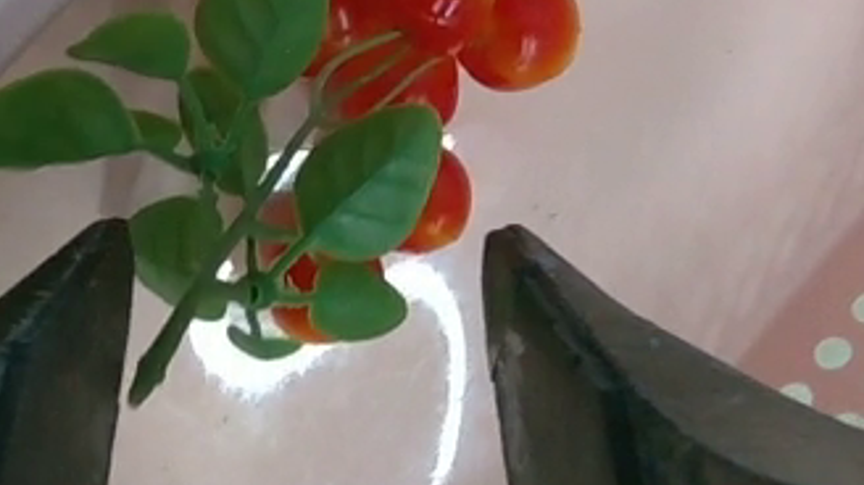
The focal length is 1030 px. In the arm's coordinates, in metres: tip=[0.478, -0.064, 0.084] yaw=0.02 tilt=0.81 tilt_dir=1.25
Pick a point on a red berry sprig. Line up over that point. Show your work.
Red berry sprig: pixel (383, 14)
Spot straight below the gripper: (256, 214)
Gap right in the picture ≈ 0.023 m
Gap up in the picture ≈ 0.034 m
Picture right, in the arm's axes = (cos(yaw), sin(yaw)) = (cos(0.02), sin(0.02)) = (1.000, 0.020)
Picture up, in the arm's axes = (-sin(yaw), cos(yaw)) = (-0.020, 1.000)
Move = gap right * picture right + gap up * picture up = 0.023 * (1.000, 0.020) + 0.034 * (-0.020, 1.000) = (0.022, 0.034) m
New position = tip + move = (0.478, -0.064) + (0.022, 0.034) = (0.500, -0.030) m
Distance to move = sqrt(0.022^2 + 0.034^2) = 0.040 m
Lined up to begin with (within 0.02 m)? 0.040 >= 0.02, so no
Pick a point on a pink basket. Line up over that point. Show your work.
Pink basket: pixel (817, 14)
Spot straight below the gripper: (256, 214)
Gap right in the picture ≈ 0.154 m
Gap up in the picture ≈ 0.032 m
Picture right, in the arm's axes = (cos(yaw), sin(yaw)) = (cos(0.02), sin(0.02)) = (1.000, 0.020)
Picture up, in the arm's axes = (-sin(yaw), cos(yaw)) = (-0.020, 1.000)
Move = gap right * picture right + gap up * picture up = 0.154 * (1.000, 0.020) + 0.032 * (-0.020, 1.000) = (0.153, 0.035) m
New position = tip + move = (0.478, -0.064) + (0.153, 0.035) = (0.631, -0.029) m
Distance to move = sqrt(0.153^2 + 0.035^2) = 0.157 m
Lined up to begin with (within 0.02 m)? 0.157 >= 0.02, so no
